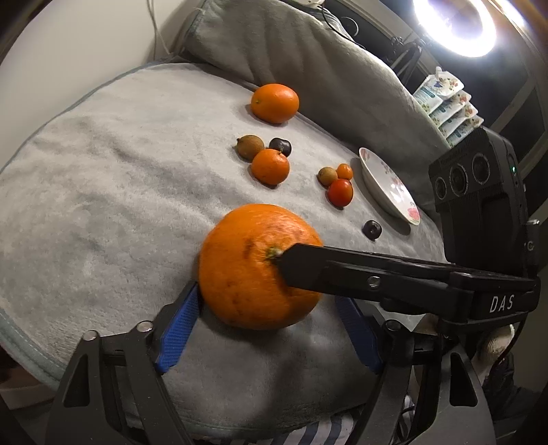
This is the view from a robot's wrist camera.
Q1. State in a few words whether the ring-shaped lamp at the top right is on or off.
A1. Switched on.

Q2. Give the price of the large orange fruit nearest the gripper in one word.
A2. Unknown.

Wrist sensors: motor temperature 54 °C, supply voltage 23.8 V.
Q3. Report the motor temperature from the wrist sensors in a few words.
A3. 54 °C.

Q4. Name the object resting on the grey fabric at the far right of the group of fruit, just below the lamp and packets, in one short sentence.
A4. It is a white plate with a pink floral pattern.

Q5. how far is it the small mandarin seen at column 270, row 166 to the grey towel seen at column 102, row 205
A5. 5.6 inches.

